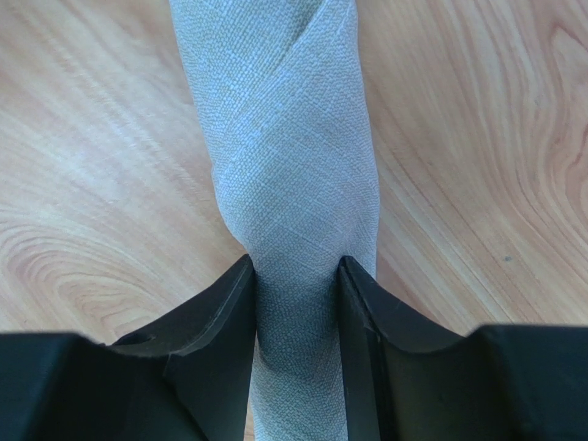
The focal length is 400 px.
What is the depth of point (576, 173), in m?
0.16
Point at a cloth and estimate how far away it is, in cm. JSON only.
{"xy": [267, 49], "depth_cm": 10.4}
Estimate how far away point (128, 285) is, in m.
0.16
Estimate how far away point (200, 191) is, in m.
0.15
